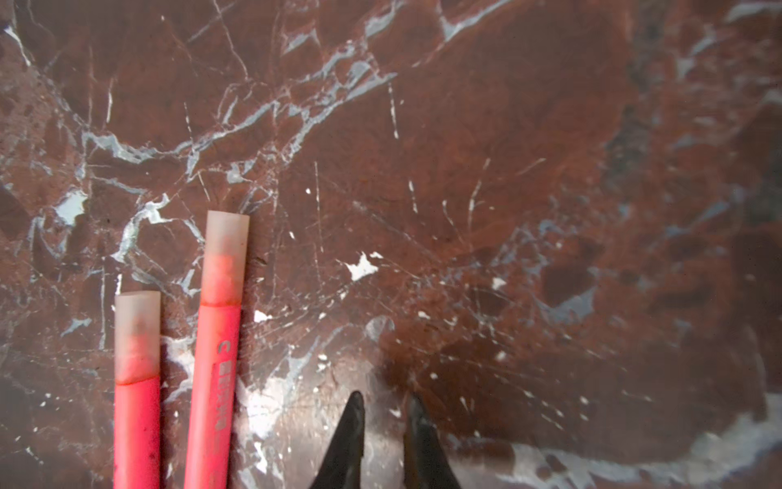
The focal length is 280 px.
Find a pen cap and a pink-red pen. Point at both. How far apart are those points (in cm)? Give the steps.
Pen cap: pixel (137, 306), depth ~ 12.1 cm
Pink-red pen: pixel (221, 279), depth ~ 11.2 cm
Difference across the image ~ 4.4 cm
Depth difference = 12.1 - 11.2 = 0.9 cm
Straight-line distance = sqrt(difference across the image**2 + depth difference**2) = sqrt(4.4**2 + 0.9**2) = 4.5 cm
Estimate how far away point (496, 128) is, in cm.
10.1
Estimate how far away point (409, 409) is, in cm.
8.3
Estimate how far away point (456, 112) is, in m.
0.10
